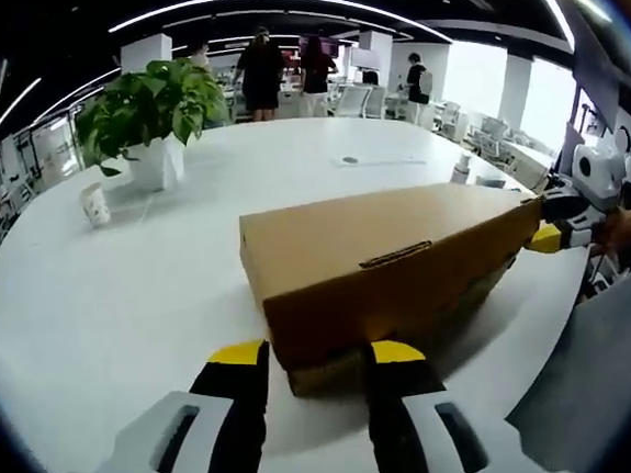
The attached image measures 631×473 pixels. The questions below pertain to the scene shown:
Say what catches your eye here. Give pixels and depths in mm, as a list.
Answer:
- white table [123,296]: 230 mm
- shoe box [381,268]: 88 mm

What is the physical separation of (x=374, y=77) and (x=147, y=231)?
3.834 meters

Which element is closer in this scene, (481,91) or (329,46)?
(329,46)

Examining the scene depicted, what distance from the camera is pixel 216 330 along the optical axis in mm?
216

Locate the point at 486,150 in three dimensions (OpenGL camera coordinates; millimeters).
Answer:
(2750, 1389, -2797)

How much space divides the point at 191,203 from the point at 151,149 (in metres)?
0.157

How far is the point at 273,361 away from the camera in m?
0.197

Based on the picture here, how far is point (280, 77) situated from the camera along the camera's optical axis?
7.622 ft

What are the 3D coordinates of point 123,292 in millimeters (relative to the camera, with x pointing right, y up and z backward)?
(-270, -77, -235)

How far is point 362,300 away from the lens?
9.1 centimetres

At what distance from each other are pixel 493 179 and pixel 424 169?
0.664 feet

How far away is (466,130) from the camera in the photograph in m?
3.791

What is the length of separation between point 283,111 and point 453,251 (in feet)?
10.348

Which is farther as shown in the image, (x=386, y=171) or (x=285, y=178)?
(x=386, y=171)

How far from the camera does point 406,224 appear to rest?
12.2 centimetres

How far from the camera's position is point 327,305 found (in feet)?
0.282

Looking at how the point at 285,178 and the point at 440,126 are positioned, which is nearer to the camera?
the point at 285,178

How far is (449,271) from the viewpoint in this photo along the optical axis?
11.1 centimetres
